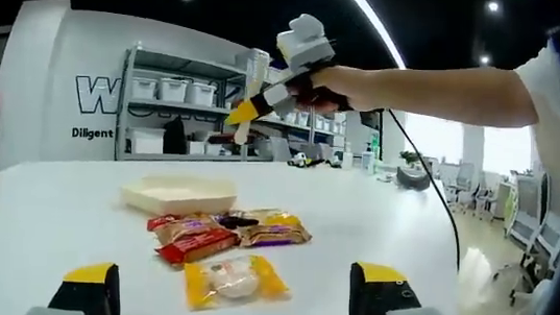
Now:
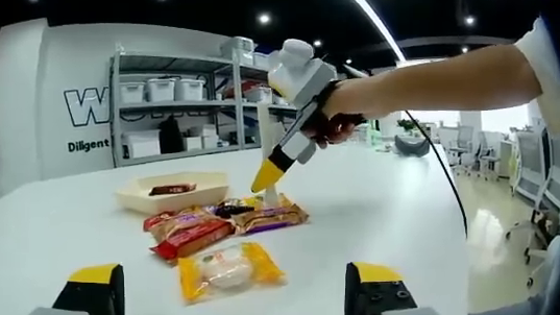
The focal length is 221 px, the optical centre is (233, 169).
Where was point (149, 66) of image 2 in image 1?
[164, 64]
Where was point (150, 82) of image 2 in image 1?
[163, 81]
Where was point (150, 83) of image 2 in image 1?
[163, 82]
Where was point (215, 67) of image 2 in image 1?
[228, 75]
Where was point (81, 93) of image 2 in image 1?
[93, 80]
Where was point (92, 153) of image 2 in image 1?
[95, 142]
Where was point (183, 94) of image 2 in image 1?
[193, 97]
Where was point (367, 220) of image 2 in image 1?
[367, 246]
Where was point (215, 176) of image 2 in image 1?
[222, 185]
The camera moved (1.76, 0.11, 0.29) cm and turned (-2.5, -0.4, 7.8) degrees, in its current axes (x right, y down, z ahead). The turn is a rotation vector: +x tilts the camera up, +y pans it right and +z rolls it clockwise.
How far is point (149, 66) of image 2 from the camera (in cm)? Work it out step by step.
Same point in image 1: (164, 64)
Lens distortion: too large to triangulate
Estimated depth: about 234.7 cm
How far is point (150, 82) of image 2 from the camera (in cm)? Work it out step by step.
Same point in image 1: (163, 81)
Lens distortion: too large to triangulate
Estimated depth: about 209.5 cm
